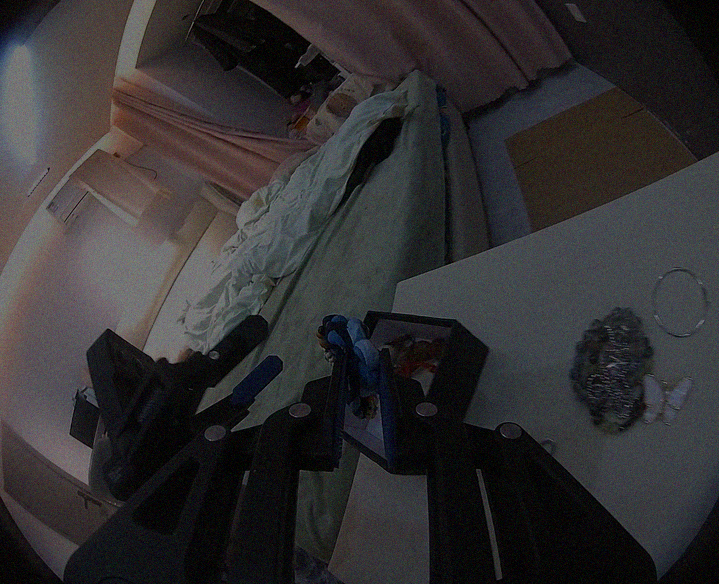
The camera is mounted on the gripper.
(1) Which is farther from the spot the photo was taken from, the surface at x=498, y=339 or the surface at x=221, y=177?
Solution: The surface at x=221, y=177.
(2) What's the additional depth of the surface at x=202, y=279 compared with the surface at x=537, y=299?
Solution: 1217 millimetres.
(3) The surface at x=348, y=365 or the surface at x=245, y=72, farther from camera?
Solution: The surface at x=245, y=72.
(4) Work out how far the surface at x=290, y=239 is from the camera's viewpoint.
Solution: 762 millimetres.
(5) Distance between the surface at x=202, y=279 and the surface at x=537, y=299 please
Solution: 1615 millimetres.
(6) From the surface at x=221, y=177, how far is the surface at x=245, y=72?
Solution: 1163 millimetres.
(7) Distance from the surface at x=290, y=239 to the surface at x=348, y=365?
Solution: 694 millimetres.
